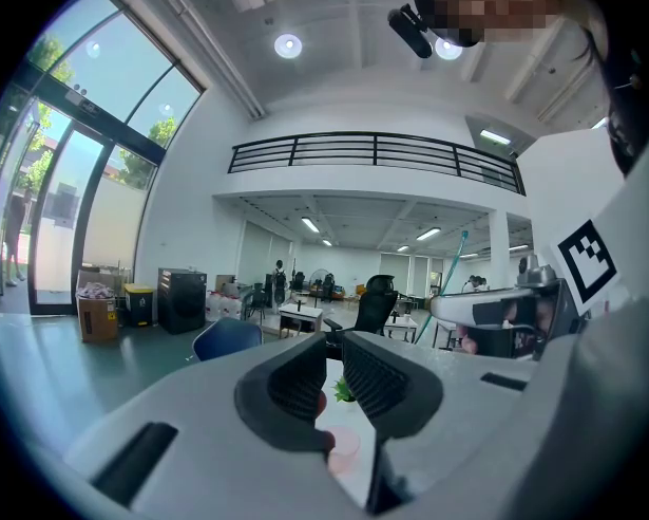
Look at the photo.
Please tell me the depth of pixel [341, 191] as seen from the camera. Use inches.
85.8 inches
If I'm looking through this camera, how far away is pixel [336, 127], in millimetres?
2424 millimetres
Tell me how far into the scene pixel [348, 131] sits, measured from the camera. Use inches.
89.4 inches
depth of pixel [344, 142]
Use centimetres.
231.5 centimetres
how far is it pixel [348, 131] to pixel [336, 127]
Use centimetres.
35.3 centimetres
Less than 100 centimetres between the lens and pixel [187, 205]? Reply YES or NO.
NO
